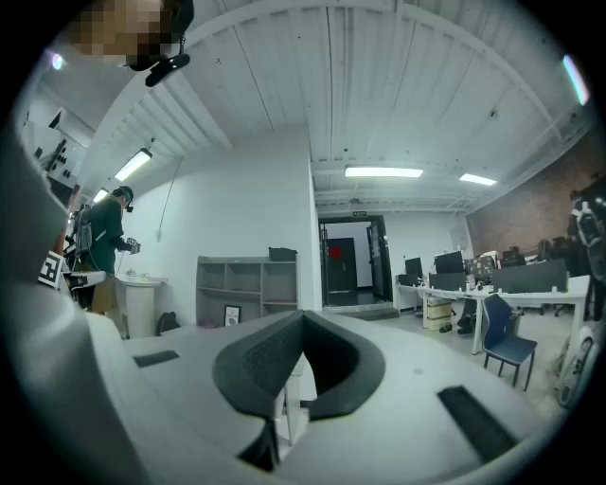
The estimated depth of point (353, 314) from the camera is 300.8 centimeters.
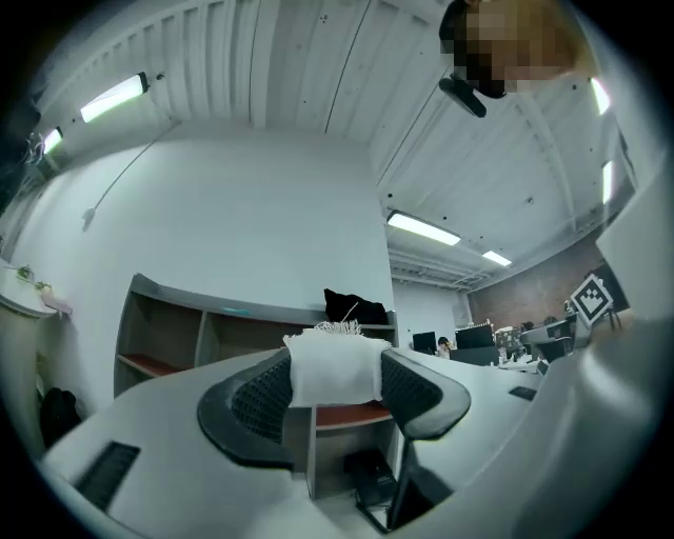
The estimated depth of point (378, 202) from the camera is 92.9 centimeters.
